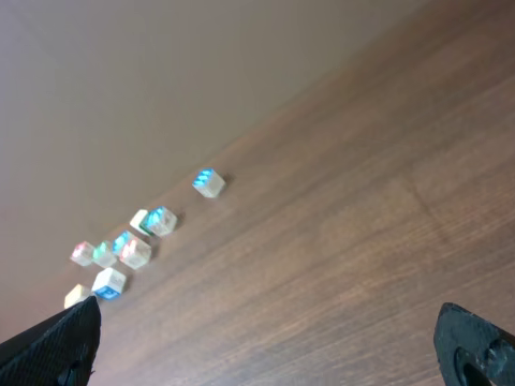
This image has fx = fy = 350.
I'd like the distance from the camera to the blue-printed cube @ (208, 183). No need to be exact. Write numbers in words.
fifty-one centimetres
Is the blue-printed cube @ (208, 183) on the left or right of the gripper as seen in the photo?
left
